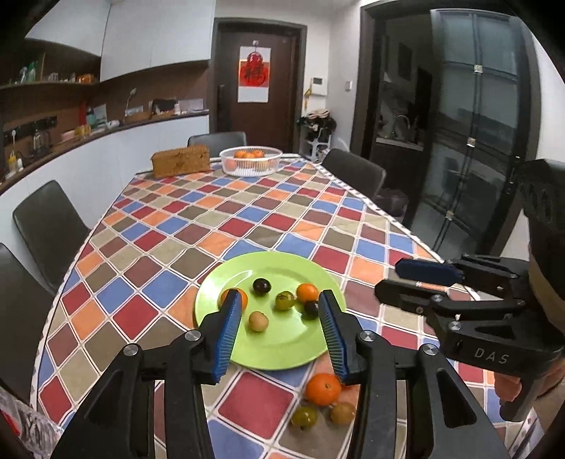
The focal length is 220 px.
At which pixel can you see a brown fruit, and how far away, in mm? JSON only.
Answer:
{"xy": [342, 413], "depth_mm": 171}

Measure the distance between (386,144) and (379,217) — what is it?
181.7 centimetres

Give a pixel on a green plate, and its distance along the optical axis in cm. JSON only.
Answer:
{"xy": [279, 349], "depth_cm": 24.9}

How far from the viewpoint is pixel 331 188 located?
75.7 centimetres

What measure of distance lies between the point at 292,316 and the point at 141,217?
50.4 centimetres

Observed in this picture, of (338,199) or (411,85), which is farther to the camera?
(411,85)

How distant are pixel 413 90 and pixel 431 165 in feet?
5.626

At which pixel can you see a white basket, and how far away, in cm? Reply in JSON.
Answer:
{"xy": [250, 169], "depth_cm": 83.0}

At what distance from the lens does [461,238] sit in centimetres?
102.9

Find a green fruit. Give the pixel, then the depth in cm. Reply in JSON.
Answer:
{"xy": [304, 417], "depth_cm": 16.8}

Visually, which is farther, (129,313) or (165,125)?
(165,125)

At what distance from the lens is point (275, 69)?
1.846 m

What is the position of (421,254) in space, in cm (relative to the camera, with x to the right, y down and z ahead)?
(34.8, 3.5, 45.2)

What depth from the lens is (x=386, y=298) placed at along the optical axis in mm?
140

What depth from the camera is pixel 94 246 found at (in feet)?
1.337

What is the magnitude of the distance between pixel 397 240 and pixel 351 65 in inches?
76.14

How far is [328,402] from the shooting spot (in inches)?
7.25

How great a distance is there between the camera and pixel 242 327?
28.3 centimetres

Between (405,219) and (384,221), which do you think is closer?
(384,221)

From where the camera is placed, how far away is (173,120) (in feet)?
4.859

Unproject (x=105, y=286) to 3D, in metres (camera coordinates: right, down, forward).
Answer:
(-0.339, 0.090, 0.313)

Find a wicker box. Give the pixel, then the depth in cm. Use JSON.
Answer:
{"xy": [180, 160], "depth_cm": 79.9}
